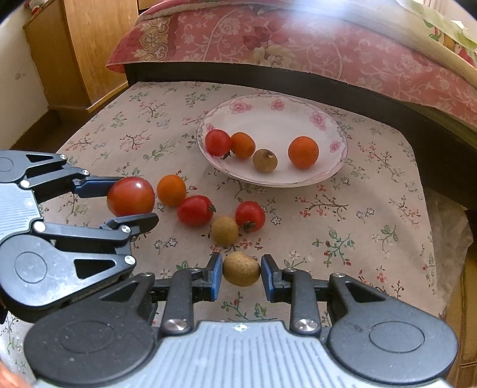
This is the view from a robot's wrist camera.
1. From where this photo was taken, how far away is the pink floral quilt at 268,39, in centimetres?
29.9 centimetres from the camera.
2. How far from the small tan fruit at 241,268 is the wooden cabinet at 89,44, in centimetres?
Approximately 90.1 centimetres.
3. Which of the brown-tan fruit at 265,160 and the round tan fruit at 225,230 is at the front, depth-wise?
The round tan fruit is closest.
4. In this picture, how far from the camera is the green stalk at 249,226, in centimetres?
19.7 centimetres from the camera.
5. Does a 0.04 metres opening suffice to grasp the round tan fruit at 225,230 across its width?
Yes.
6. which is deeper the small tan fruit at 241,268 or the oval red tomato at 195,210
The oval red tomato lies farther out.
